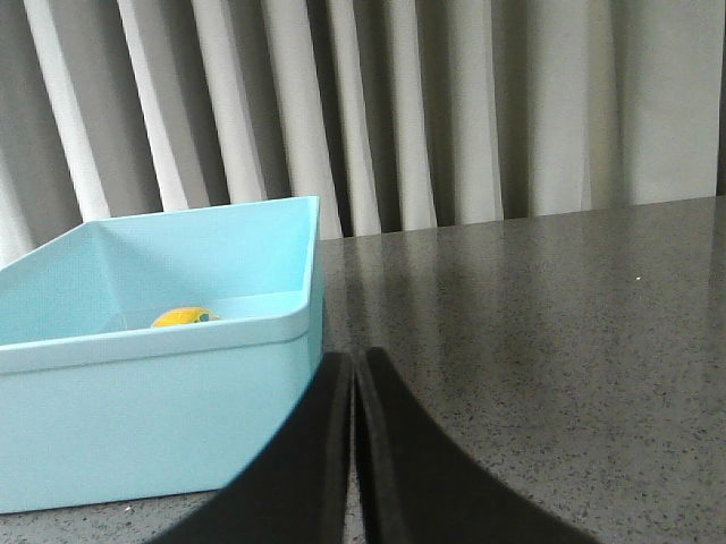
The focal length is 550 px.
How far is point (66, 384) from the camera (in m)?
0.272
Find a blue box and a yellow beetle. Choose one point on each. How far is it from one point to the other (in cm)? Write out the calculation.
Blue box: at (119, 408), depth ≈ 27.8 cm
Yellow beetle: at (190, 314), depth ≈ 44.5 cm
Difference in the image plane ≈ 3.2 cm
Depth difference = 44.5 − 27.8 = 16.7 cm
Total distance = √(difference in the image plane² + depth difference²) = √(3.2² + 16.7²) = 17.0 cm
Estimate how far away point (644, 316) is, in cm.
44.6
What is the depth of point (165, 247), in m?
0.572
